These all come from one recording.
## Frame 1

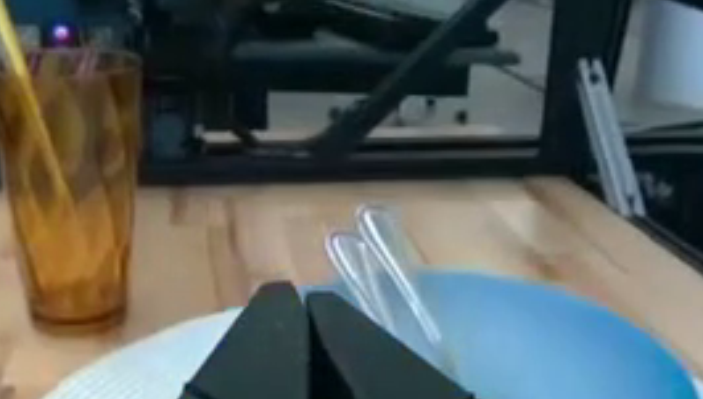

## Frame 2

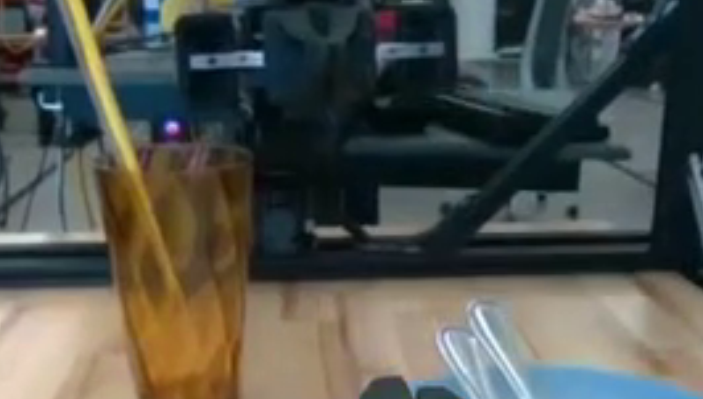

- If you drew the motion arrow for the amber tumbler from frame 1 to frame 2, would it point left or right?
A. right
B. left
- A.
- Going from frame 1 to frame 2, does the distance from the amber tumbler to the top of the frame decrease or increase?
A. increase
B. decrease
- A.
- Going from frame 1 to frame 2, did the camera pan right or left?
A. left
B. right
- A.
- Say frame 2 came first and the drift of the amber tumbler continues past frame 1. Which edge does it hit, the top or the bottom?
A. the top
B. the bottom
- A.
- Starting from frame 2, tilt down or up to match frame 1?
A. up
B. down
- B.
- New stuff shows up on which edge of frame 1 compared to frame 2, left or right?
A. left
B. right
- B.
